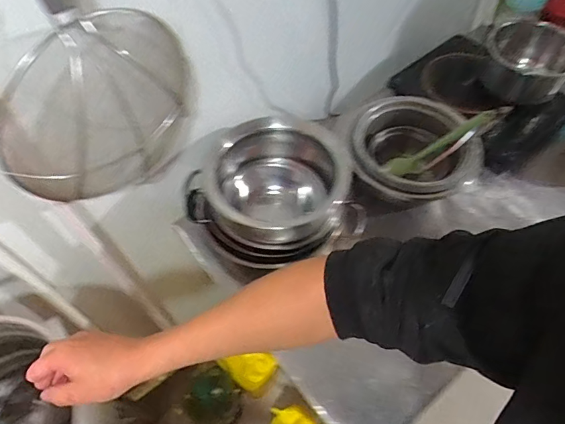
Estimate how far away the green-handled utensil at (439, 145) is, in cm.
88.5
